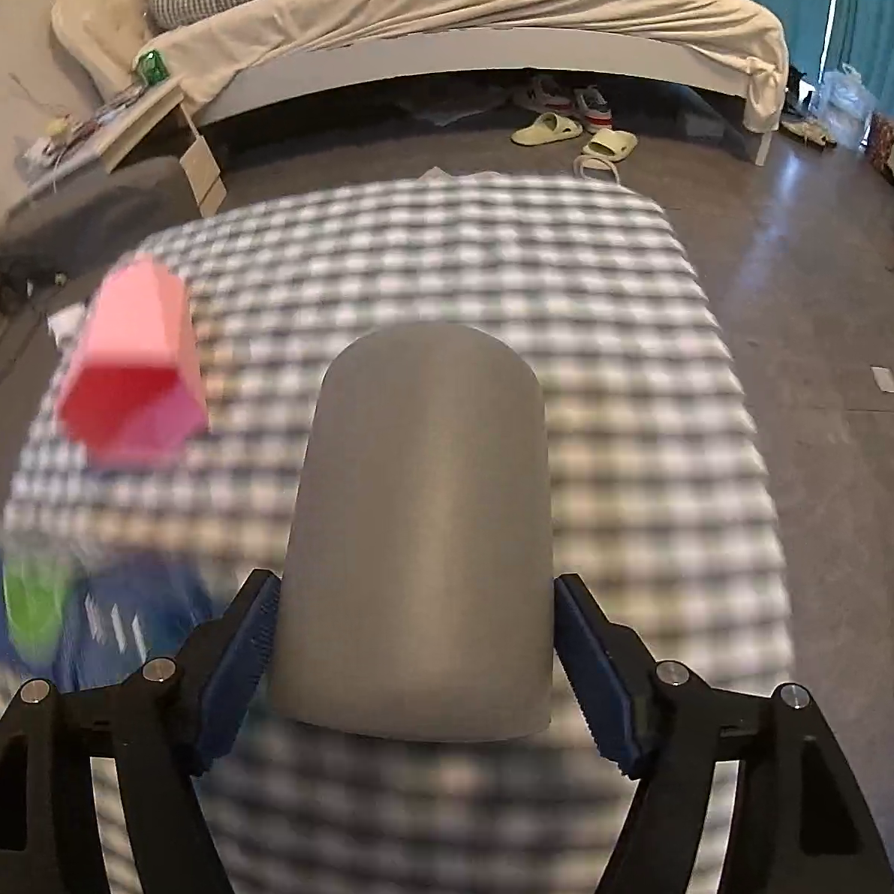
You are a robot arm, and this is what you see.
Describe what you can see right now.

Your gripper is holding a grey, cup-like object above a table with a checkered cloth, with a pink angular cup lying on it and a bed and shoes in the background.

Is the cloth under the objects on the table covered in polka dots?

No, it has a checkered pattern.

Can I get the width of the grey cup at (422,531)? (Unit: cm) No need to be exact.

The grey cup at (422,531): about 6 cm.

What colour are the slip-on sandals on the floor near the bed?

Pale yellow-green

